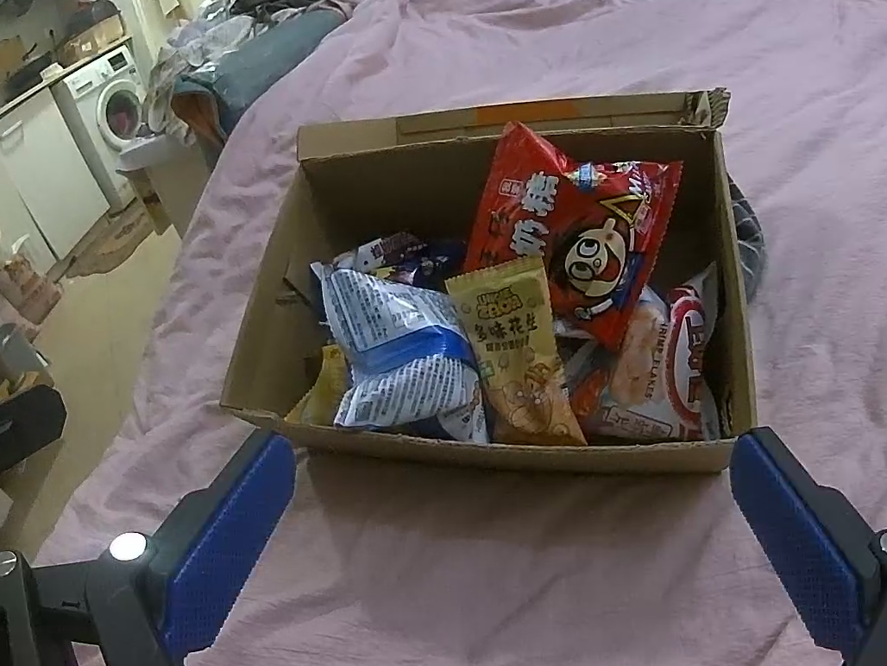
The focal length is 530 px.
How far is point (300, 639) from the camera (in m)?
0.222
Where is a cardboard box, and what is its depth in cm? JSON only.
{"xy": [368, 180], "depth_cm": 35.4}
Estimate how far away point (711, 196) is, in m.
0.294
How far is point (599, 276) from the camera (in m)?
0.268
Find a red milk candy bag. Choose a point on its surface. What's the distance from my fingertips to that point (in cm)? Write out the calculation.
Where the fingertips would meet: at (516, 429), depth ~ 12.9 cm
Red milk candy bag: at (593, 219), depth ~ 27.1 cm
Forward = object depth - fingertip depth = 27.1 - 12.9 = 14.2 cm
Right of the fingertips ~ 4.1 cm
Down from the fingertips ~ -6.9 cm
Total distance = sqrt(forward**2 + right**2 + down**2) = sqrt(14.2**2 + 4.1**2 + (-6.9)**2) = 16.3 cm
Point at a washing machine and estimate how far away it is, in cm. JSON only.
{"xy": [99, 98], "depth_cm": 199.2}
